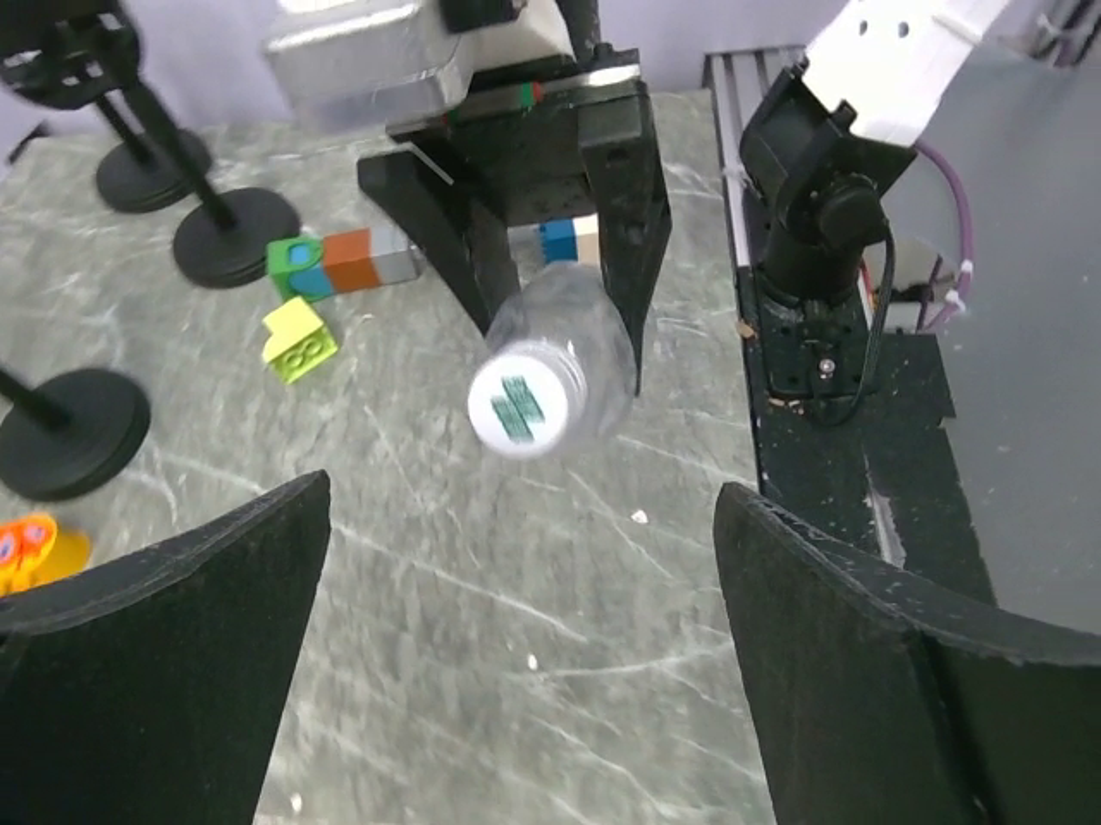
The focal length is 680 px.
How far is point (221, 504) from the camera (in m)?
0.45
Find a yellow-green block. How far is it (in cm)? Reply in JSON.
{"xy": [300, 342], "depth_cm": 48.3}
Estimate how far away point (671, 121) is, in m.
0.60
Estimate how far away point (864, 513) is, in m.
0.40
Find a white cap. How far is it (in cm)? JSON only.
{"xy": [525, 399], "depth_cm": 18.1}
